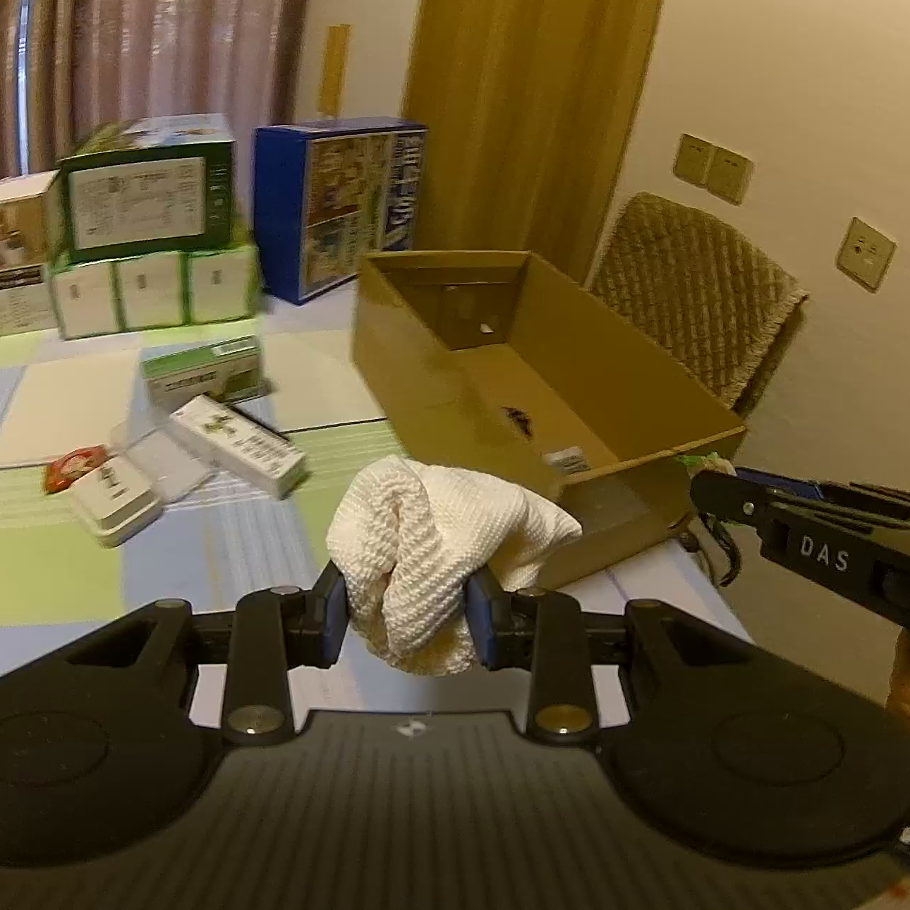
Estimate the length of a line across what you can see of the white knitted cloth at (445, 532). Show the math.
Real size ≈ 6.1 cm
Edge pixels: (361, 635), (491, 476)
Size in pixels = √((491 - 361)² + (635 - 476)²) = 205 px
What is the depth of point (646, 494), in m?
0.349
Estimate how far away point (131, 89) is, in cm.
109.0
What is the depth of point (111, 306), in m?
0.544
